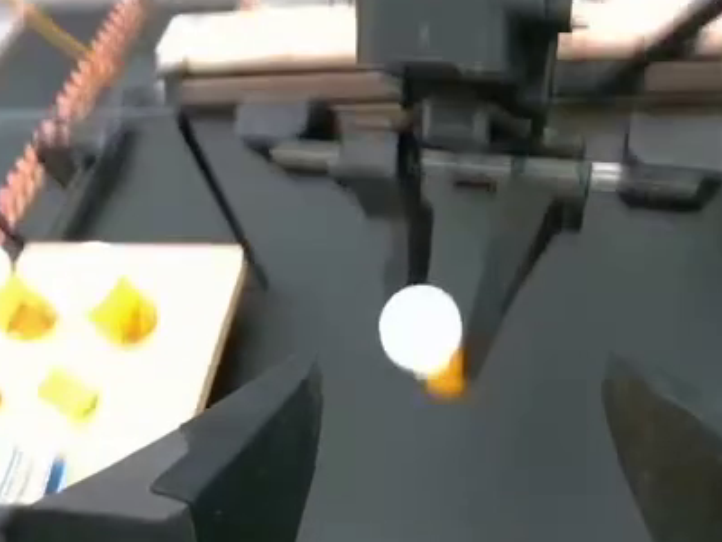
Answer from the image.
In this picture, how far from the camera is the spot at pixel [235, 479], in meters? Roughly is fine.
0.07 m
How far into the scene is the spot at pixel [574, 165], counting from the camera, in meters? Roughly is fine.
0.20 m
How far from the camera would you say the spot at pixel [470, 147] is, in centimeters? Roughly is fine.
22 cm
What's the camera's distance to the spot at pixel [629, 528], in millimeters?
349 mm
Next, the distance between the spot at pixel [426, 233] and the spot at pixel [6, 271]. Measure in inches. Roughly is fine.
13 in
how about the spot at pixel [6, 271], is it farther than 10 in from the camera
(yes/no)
yes
